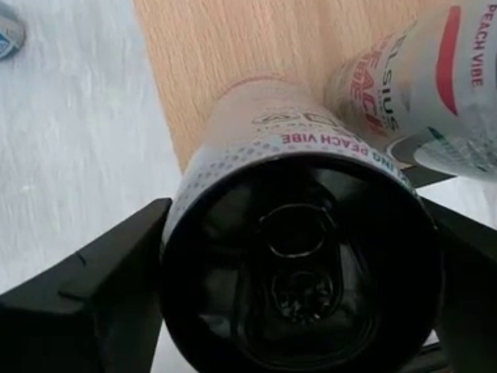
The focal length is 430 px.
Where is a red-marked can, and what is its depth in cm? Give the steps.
Position in the image: (301, 270)
Opposite edges: (164, 231), (433, 231)
Apparent size = 433 - 164 = 269 px
Actual size ≈ 5.4 cm
Depth = focal length * actual size / apparent size = 430 * 5.4 / 269 = 8.6 cm
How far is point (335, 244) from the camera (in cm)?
8.9
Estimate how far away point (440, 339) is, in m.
0.09
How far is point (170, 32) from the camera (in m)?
0.23
